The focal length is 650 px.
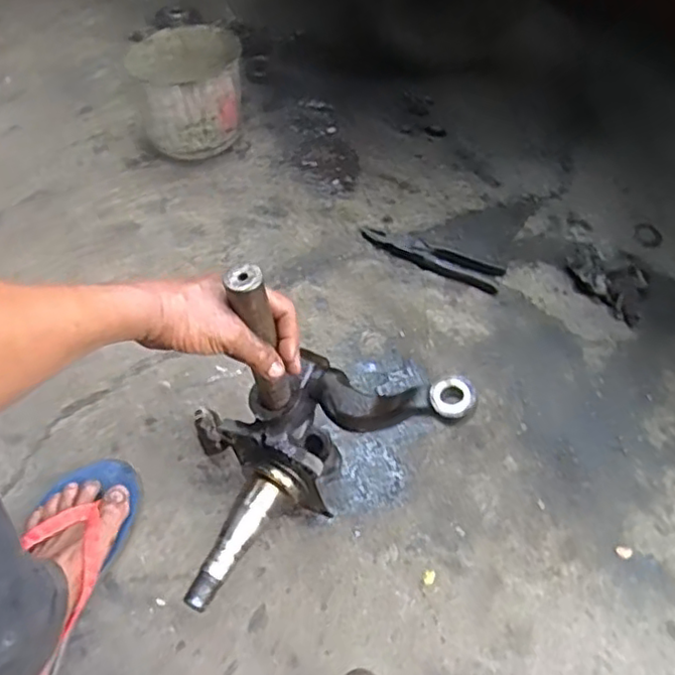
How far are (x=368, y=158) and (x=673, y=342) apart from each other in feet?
1.78

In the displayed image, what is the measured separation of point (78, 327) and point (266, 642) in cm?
42.7

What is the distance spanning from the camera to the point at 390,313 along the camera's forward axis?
91.6 centimetres

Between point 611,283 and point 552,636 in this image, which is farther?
point 611,283

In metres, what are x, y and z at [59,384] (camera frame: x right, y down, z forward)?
(-0.345, 0.058, 0.813)

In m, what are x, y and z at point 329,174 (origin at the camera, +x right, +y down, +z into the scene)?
(-0.012, -0.262, 1.055)

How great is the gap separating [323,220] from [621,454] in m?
0.53

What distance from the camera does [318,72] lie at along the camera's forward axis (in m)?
1.18

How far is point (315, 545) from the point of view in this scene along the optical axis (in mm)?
735

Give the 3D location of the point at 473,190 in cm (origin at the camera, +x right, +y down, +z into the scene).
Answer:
(22.0, -23.8, 106.2)

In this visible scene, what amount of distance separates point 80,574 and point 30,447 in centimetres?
19.4

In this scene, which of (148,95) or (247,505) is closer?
(247,505)

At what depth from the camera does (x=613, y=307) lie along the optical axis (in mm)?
949

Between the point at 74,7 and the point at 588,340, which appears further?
the point at 74,7

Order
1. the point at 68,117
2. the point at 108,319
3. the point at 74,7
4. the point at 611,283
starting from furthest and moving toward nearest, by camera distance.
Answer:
the point at 74,7 > the point at 68,117 > the point at 611,283 > the point at 108,319

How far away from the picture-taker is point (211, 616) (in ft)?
2.24

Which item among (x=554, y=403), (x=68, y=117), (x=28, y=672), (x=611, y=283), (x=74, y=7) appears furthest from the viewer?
(x=74, y=7)

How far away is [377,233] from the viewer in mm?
999

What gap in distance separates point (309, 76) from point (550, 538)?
0.87 metres

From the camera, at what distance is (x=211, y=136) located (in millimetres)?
1003

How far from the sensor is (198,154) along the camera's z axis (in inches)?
40.53

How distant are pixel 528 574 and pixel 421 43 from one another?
0.86 meters

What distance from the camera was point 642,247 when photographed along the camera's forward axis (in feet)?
3.32
